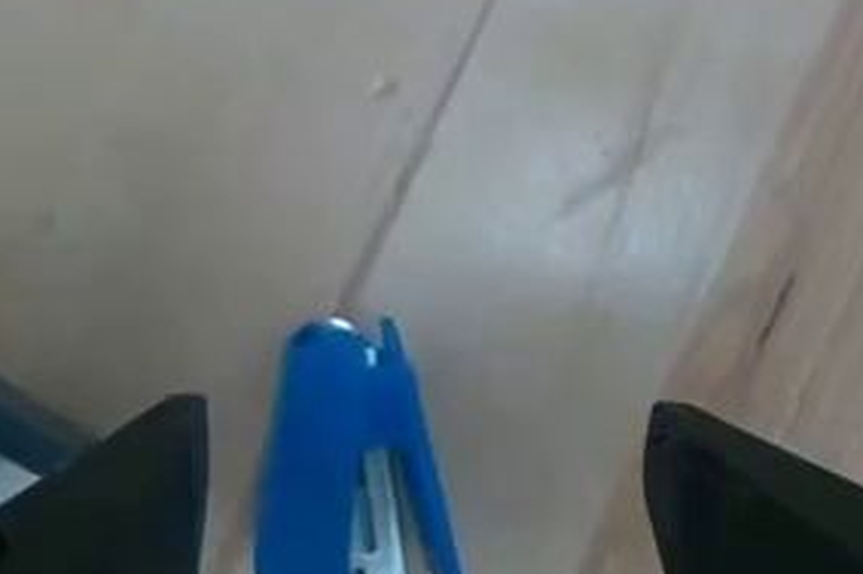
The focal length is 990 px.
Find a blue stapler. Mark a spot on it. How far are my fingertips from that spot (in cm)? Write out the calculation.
Where the fingertips would meet: pixel (436, 441), depth ≈ 10.9 cm
Blue stapler: pixel (352, 453), depth ≈ 11.9 cm
Ahead = object depth - fingertip depth = 11.9 - 10.9 = 1.0 cm
Right of the fingertips ≈ -0.9 cm
Down from the fingertips ≈ 0.3 cm
Distance = √(ahead² + right² + down²) = √(1.0² + (-0.9)² + 0.3²) = 1.4 cm
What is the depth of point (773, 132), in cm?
13.6
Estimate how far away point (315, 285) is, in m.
0.13
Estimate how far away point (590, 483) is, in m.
0.14
